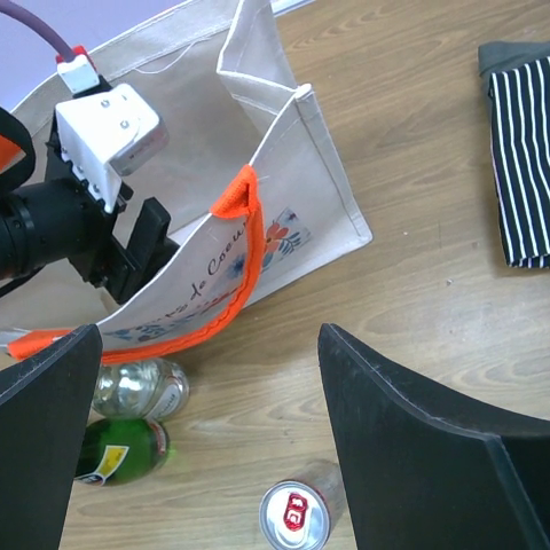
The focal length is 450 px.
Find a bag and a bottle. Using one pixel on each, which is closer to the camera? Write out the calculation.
Bag: pixel (205, 62), depth: about 37.0 cm
Bottle: pixel (122, 452), depth: about 42.2 cm
Compare the depths: 37.0 < 42.2
Closer: bag
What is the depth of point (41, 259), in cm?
29.6
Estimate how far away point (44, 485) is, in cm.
10.5
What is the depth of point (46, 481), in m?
0.106
